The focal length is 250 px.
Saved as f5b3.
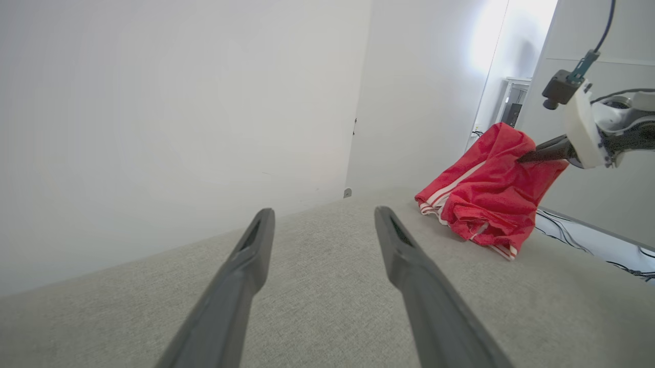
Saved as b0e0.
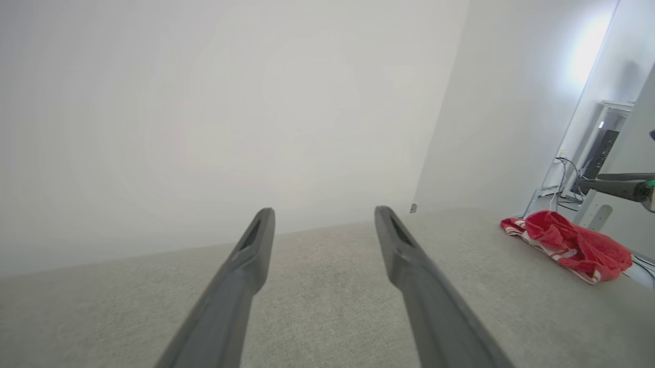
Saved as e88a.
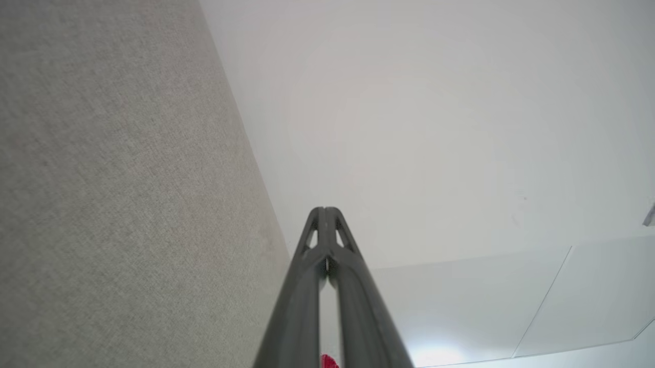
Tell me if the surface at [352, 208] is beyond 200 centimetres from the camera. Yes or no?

No

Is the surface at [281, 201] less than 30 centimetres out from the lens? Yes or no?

No

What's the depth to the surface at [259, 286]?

29.4 centimetres

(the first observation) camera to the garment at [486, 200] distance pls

39.9 centimetres

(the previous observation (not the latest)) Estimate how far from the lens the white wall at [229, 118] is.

41.9 centimetres

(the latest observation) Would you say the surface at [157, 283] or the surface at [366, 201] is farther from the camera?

The surface at [366, 201]

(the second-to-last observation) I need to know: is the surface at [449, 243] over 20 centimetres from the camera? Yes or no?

Yes

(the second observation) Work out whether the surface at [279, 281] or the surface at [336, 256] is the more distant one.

The surface at [336, 256]

